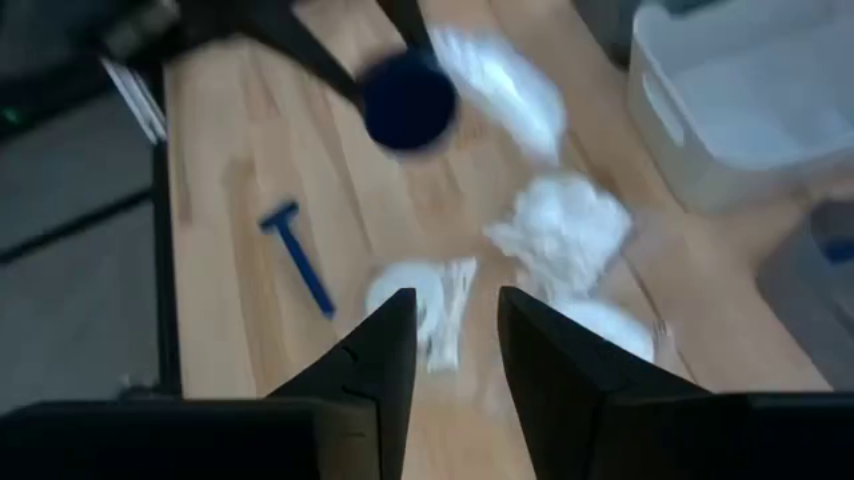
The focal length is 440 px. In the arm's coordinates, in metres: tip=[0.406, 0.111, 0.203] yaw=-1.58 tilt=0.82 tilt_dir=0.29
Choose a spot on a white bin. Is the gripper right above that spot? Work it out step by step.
White bin: pixel (742, 74)
Spot straight below the gripper: (535, 386)
Gap right in the image ≈ 0.181 m
Gap up in the image ≈ 0.230 m
Image right, in the arm's axes = (cos(yaw), sin(yaw)) = (cos(-1.58), sin(-1.58)) = (-0.009, -1.000)
Image up, in the arm's axes = (-sin(yaw), cos(yaw)) = (1.000, -0.009)
Move = gap right * image right + gap up * image up = 0.181 * (-0.009, -1.000) + 0.230 * (1.000, -0.009) = (0.228, -0.183) m
Goal = tip + move = (0.406, 0.111) + (0.228, -0.183) = (0.634, -0.072) m
Distance to move = sqrt(0.228^2 + (-0.183)^2) = 0.292 m
Lined up (within 0.02 m)? 0.292 >= 0.02, so no
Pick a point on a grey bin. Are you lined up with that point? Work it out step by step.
Grey bin: pixel (805, 280)
Spot straight below the gripper: (535, 386)
Gap right in the image ≈ 0.149 m
Gap up in the image ≈ 0.046 m
Image right, in the arm's axes = (cos(yaw), sin(yaw)) = (cos(-1.58), sin(-1.58)) = (-0.009, -1.000)
Image up, in the arm's axes = (-sin(yaw), cos(yaw)) = (1.000, -0.009)
Move = gap right * image right + gap up * image up = 0.149 * (-0.009, -1.000) + 0.046 * (1.000, -0.009) = (0.045, -0.149) m
Goal = tip + move = (0.406, 0.111) + (0.045, -0.149) = (0.451, -0.038) m
Distance to move = sqrt(0.045^2 + (-0.149)^2) = 0.156 m
Lined up (within 0.02 m)? 0.156 >= 0.02, so no
